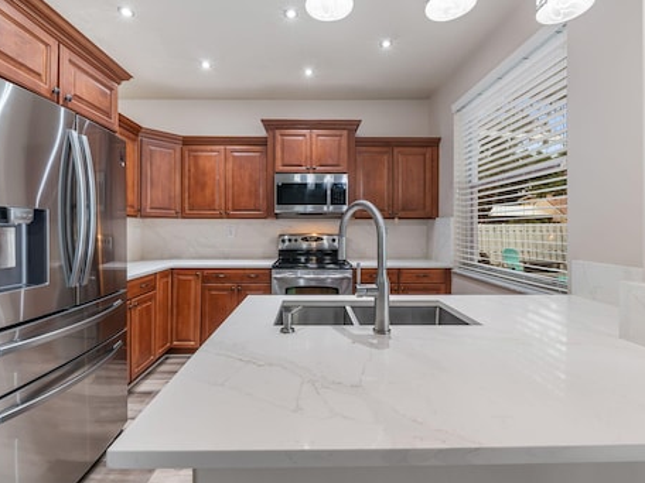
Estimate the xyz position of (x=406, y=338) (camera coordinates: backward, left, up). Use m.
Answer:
(-1.06, -0.23, -0.26)

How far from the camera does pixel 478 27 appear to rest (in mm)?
2704

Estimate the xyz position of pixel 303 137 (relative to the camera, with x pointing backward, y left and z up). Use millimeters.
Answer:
(-3803, 191, 1036)

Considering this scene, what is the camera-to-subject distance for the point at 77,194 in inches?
66.3

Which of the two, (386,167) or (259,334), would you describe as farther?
(386,167)

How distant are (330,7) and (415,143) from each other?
2958mm

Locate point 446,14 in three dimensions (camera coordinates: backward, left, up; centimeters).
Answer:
(-115, -37, 69)

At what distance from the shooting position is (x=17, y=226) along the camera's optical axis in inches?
56.8

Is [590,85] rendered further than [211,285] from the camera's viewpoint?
No

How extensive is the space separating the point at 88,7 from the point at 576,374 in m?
3.19

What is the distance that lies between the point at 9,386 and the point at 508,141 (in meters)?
3.07

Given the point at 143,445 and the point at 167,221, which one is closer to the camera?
the point at 143,445

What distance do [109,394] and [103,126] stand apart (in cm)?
144

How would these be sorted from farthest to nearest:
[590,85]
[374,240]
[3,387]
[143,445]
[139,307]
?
[374,240] > [139,307] > [590,85] > [3,387] > [143,445]

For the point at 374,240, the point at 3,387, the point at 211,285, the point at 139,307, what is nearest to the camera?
the point at 3,387

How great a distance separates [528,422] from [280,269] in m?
3.02

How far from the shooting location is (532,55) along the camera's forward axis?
7.85ft

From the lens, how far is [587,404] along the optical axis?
0.65 meters

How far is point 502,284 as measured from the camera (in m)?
2.71

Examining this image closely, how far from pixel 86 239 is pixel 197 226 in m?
2.50

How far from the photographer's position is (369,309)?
1.60 metres

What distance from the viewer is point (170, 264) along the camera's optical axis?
356cm

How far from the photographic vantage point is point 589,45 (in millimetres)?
1839
